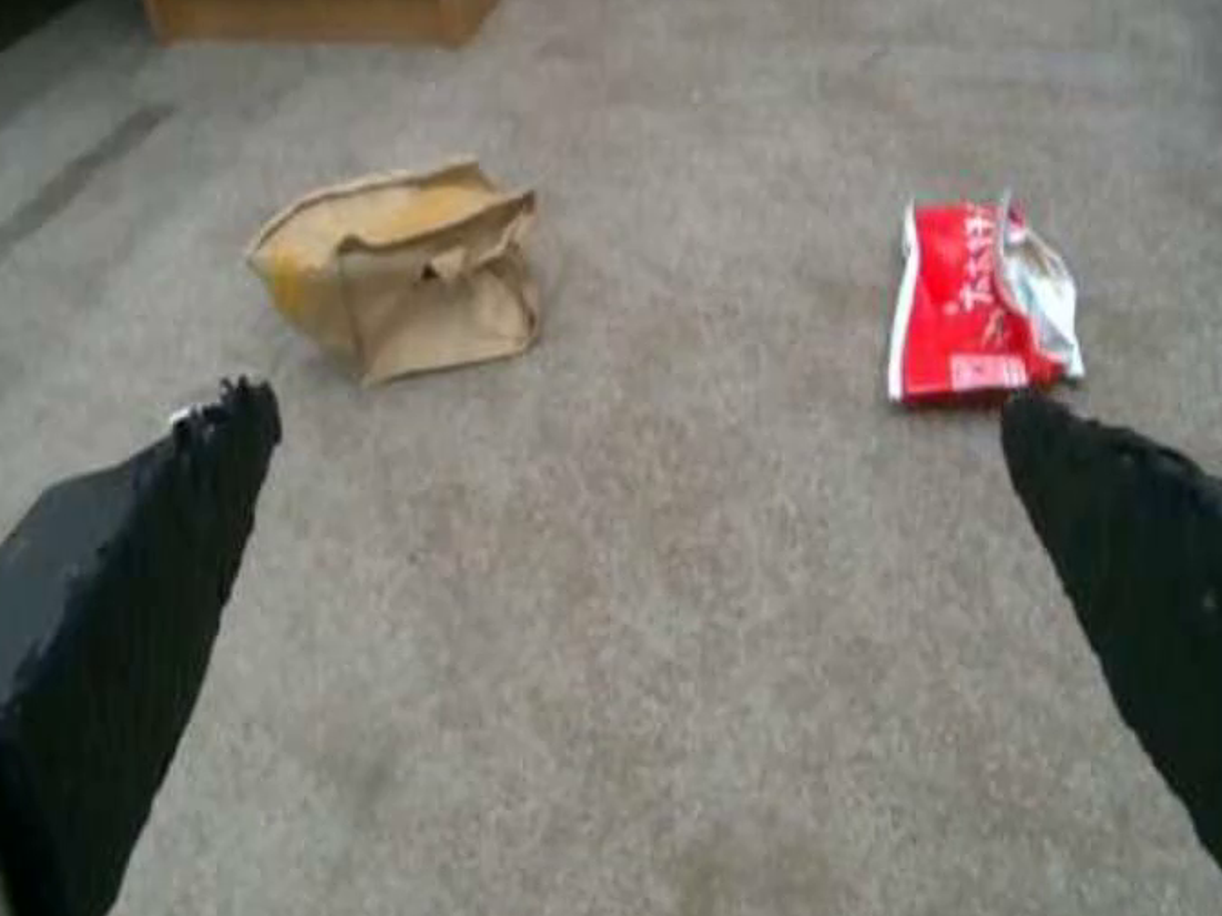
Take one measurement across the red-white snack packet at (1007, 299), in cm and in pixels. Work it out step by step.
Physical size ≈ 10.3 cm
Opposite edges: (895, 304), (1077, 297)
Size in the image = √((1077 - 895)² + (304 - 297)²) = 182 px
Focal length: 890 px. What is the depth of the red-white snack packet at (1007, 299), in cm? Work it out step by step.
Depth = focal length · physical size / size in the image = 890 · 10.3 / 182 = 50.4 cm
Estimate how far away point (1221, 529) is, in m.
0.09
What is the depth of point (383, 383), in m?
0.58
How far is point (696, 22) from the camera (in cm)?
91.4
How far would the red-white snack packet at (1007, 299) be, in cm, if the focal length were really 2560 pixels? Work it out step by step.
Depth = focal length · physical size / size in the image = 2560 · 10.3 / 182 = 144.9 cm
